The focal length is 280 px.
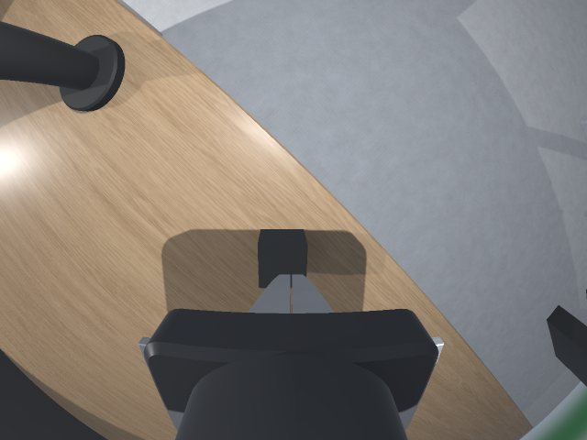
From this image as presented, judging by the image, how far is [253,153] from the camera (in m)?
0.272

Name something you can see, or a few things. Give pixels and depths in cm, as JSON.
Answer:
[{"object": "block", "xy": [281, 254], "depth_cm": 25.4}]

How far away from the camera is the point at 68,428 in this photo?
0.433 metres

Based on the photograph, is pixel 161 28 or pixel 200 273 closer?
pixel 200 273

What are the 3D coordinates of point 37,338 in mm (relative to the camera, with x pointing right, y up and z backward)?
(-482, -223, -332)

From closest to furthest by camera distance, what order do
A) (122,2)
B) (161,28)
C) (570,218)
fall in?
1. (122,2)
2. (161,28)
3. (570,218)

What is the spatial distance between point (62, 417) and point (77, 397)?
272 millimetres

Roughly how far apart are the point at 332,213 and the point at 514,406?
783 millimetres

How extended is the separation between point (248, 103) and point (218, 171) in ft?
2.468

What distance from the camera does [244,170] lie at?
27.6 centimetres

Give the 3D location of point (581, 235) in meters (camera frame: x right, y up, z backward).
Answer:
(1.974, -0.104, -1.182)

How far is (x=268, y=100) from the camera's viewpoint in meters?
0.927

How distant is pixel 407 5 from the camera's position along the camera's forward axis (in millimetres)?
829

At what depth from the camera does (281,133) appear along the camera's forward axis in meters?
0.962

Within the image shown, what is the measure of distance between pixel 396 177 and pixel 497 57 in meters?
0.808

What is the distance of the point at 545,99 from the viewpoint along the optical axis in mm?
940

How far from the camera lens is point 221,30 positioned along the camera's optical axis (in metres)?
0.841

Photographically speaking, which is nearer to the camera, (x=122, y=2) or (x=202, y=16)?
(x=122, y=2)
